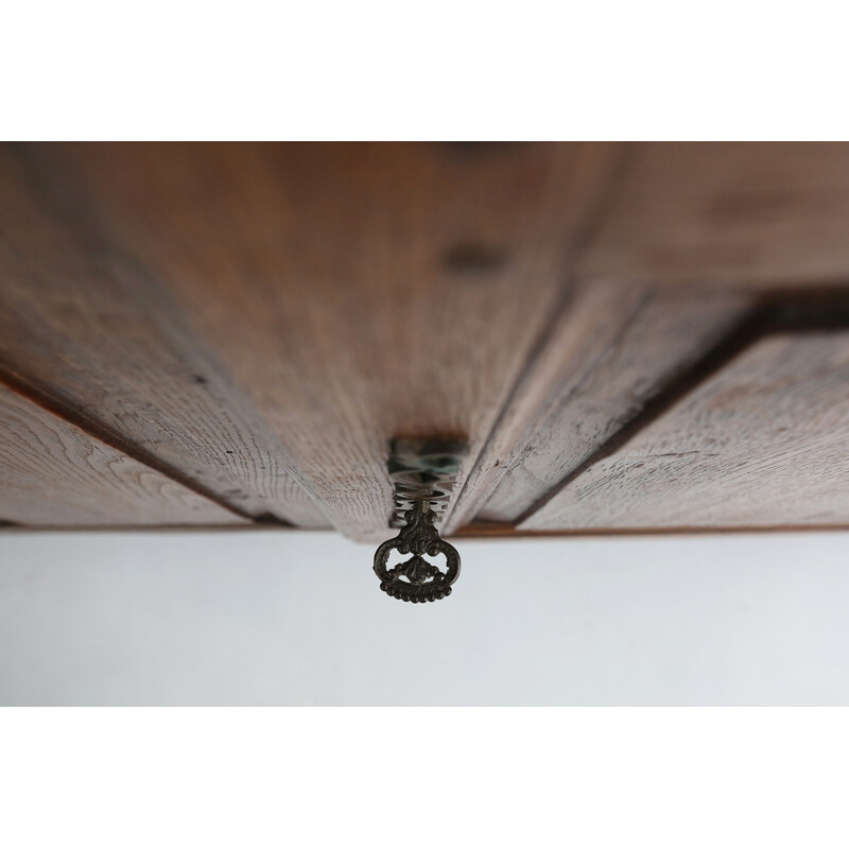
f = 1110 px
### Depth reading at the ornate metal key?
17.7 in

